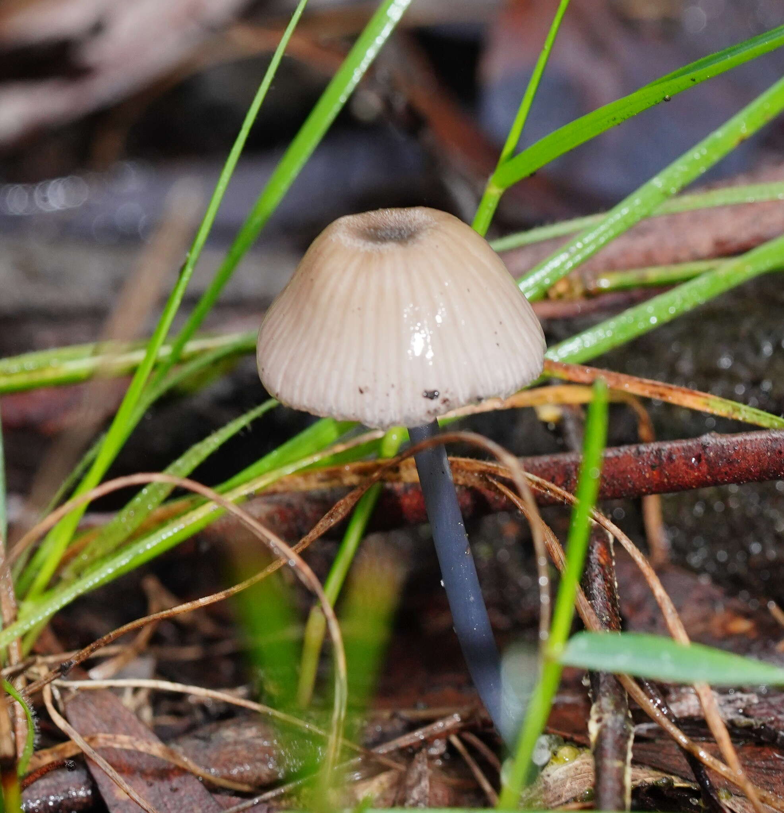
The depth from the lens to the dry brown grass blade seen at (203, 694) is 89 millimetres.
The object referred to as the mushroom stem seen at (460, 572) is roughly 22 millimetres long.
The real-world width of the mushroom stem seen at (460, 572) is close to 2 millimetres.
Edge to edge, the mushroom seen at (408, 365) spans 16 millimetres.
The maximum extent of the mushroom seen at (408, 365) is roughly 32 millimetres.
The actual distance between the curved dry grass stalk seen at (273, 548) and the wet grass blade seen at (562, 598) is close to 22 millimetres.
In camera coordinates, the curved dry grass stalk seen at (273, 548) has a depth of 81 millimetres.
